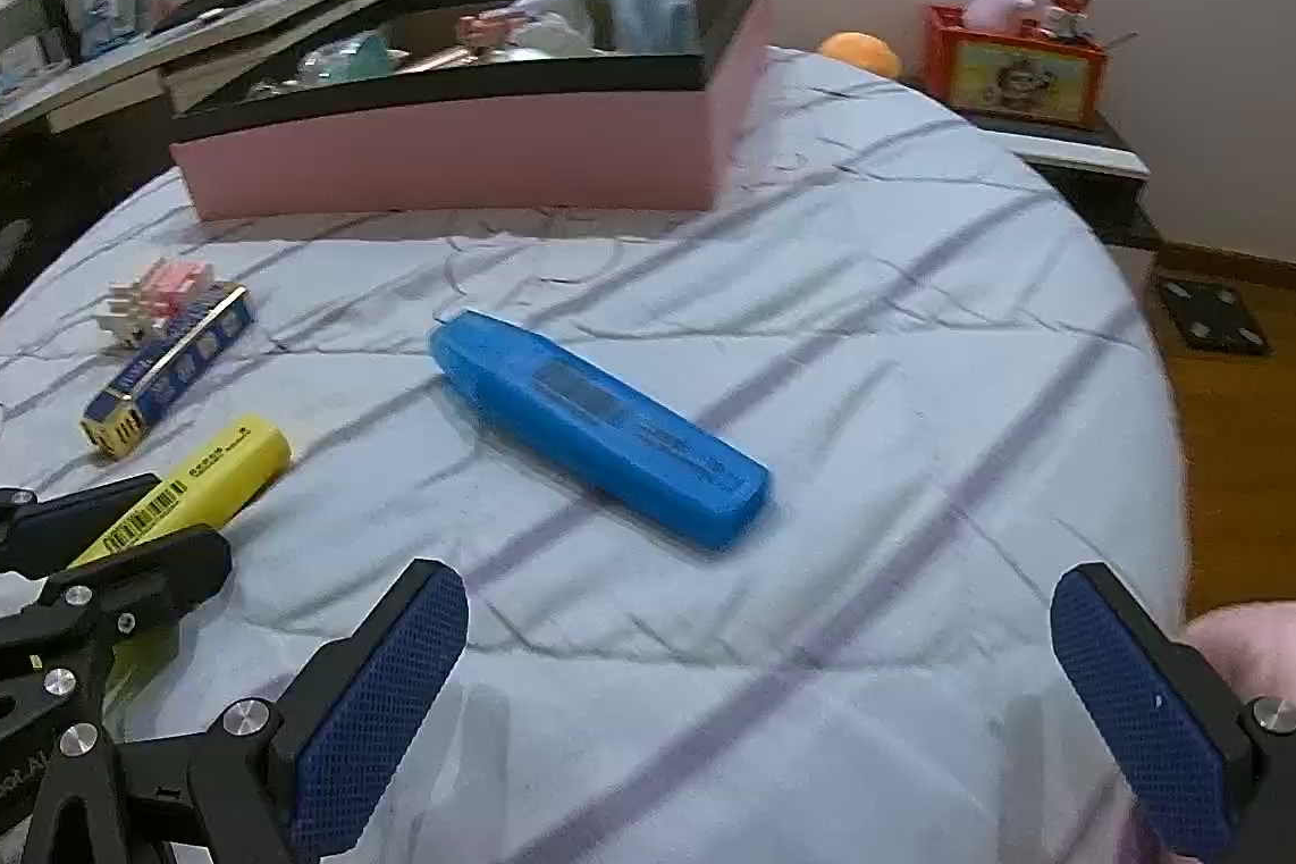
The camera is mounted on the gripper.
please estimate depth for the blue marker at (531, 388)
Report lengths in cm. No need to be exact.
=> 16 cm.
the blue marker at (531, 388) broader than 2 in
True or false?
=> False.
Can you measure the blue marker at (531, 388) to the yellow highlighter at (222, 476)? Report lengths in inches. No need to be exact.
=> 3 in.
